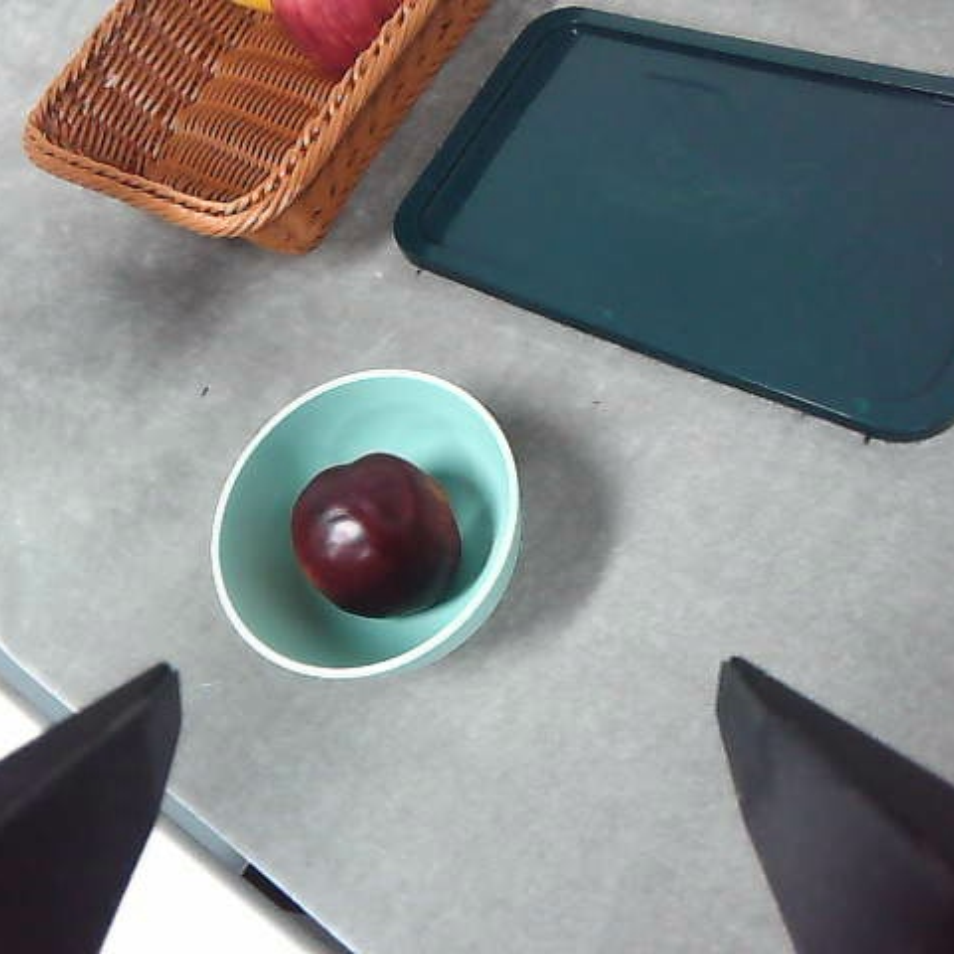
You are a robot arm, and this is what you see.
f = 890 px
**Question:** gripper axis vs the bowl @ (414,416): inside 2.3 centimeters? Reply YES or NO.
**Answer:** NO

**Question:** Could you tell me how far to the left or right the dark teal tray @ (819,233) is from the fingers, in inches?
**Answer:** 6.0 inches right

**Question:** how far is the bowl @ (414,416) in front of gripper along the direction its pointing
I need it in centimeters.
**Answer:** 24.5 centimeters

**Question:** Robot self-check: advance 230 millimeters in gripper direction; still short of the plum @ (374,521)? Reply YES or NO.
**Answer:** NO

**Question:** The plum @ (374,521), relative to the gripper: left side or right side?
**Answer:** Left

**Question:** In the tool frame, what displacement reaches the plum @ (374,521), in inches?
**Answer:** 1.0 inches left, 2.2 inches down and 7.1 inches forward

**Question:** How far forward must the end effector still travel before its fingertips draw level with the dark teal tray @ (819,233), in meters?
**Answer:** 0.275 meters

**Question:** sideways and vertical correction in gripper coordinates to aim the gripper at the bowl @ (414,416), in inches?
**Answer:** 0.6 inches left and 1.5 inches down

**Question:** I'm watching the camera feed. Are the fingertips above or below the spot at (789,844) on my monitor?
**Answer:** Above

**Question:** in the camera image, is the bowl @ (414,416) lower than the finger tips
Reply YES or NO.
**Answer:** NO

